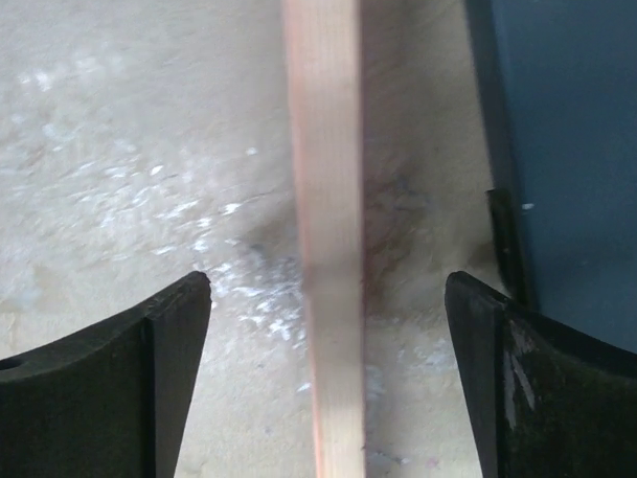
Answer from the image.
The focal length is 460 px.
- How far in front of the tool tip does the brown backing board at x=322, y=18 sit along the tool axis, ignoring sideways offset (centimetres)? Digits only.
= 4.1
